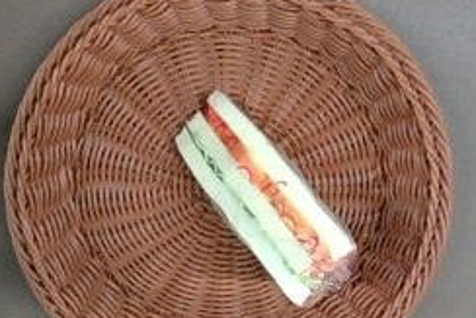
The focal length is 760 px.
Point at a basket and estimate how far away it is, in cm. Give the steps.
Pixel: (127, 254)
Endpoints: (4, 185), (451, 185)
Apparent size = 451 - 4 = 447 px
Actual size ~ 29.1 cm
Depth = focal length * actual size / apparent size = 760 * 29.1 / 447 = 49.5 cm
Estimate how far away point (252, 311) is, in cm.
56.1
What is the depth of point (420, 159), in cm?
49.9
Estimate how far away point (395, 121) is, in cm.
50.5
